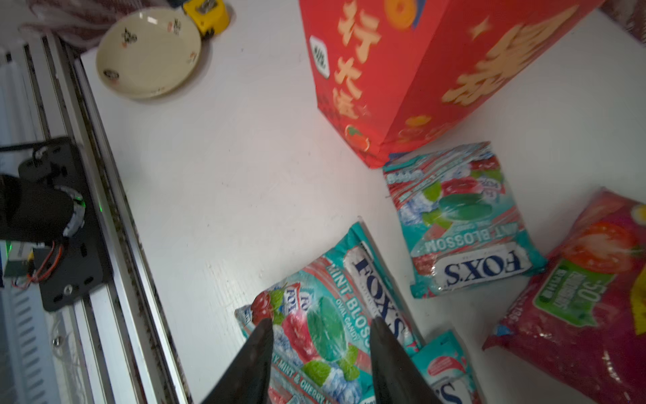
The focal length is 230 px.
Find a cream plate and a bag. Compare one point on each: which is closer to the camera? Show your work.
Cream plate: pixel (148, 52), depth: about 34.8 cm
Bag: pixel (419, 70), depth: about 13.6 cm
Comparison: 13.6 < 34.8
Answer: bag
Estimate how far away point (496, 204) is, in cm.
23.3
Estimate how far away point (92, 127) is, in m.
0.339
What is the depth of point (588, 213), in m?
0.231
